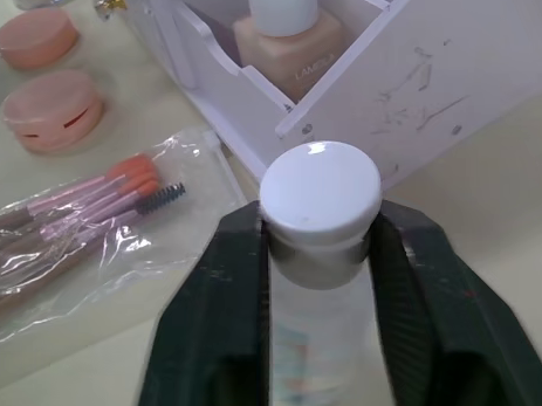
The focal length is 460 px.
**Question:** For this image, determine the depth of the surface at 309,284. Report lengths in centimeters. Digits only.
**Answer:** 9.3

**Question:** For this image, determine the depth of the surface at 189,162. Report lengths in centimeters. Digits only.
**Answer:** 23.3

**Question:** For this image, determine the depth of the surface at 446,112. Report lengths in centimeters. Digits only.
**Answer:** 18.9

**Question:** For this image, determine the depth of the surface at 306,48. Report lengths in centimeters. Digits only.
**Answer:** 15.8

